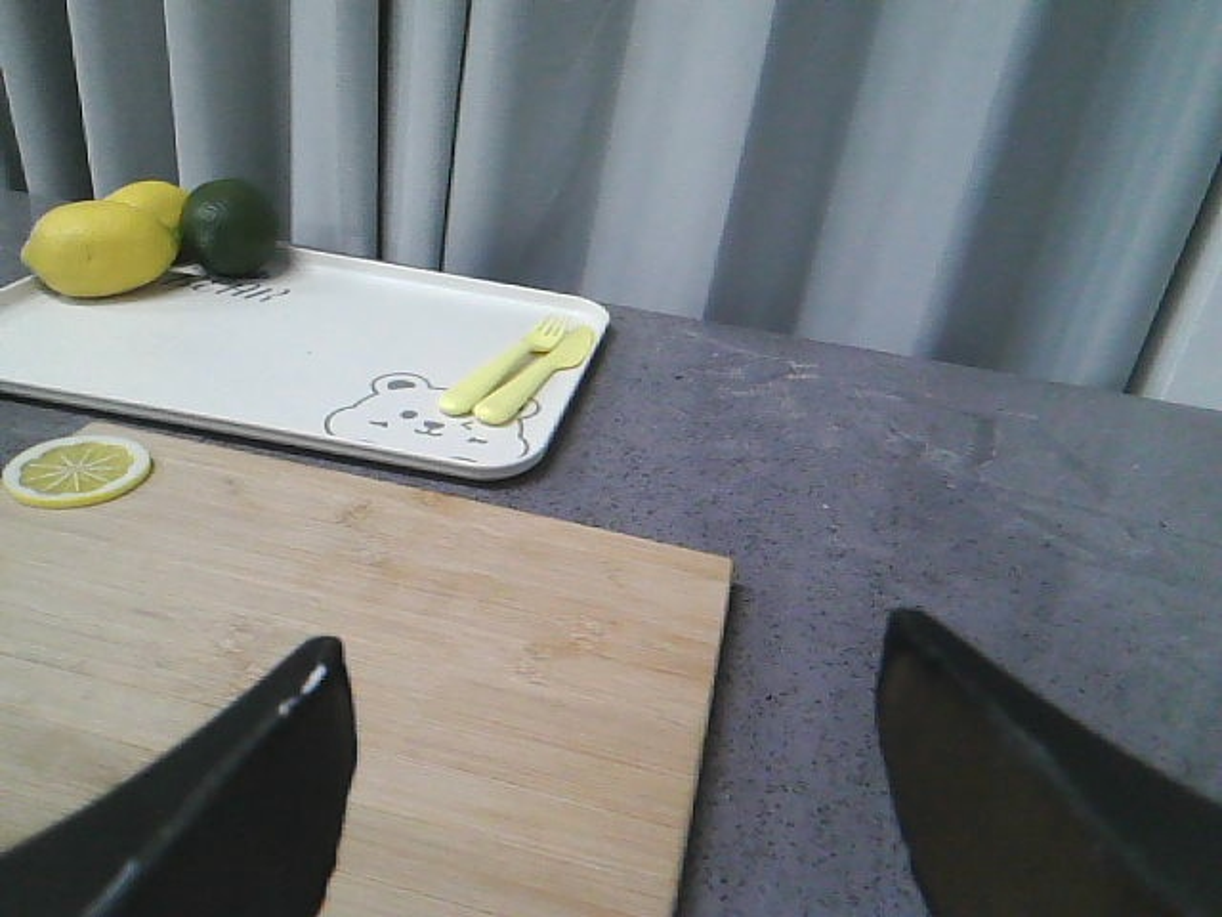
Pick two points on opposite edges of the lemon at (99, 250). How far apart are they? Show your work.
True span ≈ 6.2 cm
Endpoints: (99, 201), (99, 295)
Apparent span = 295 - 201 = 94 px
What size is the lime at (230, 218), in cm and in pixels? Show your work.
True span ≈ 6.9 cm
Endpoints: (230, 178), (230, 276)
Apparent span = 276 - 178 = 98 px
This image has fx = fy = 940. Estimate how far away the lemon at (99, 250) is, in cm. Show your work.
Depth = focal length · true span / apparent span = 940 · 6.2 / 94 = 62.0 cm
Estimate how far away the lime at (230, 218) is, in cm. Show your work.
Depth = focal length · true span / apparent span = 940 · 6.9 / 98 = 66.2 cm
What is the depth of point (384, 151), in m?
0.753
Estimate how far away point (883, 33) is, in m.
0.670
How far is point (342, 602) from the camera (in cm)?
37.5
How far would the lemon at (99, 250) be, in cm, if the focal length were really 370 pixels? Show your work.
Depth = focal length · true span / apparent span = 370 · 6.2 / 94 = 24.4 cm
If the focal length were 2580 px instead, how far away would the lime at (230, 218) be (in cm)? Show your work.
Depth = focal length · true span / apparent span = 2580 · 6.9 / 98 = 181.7 cm
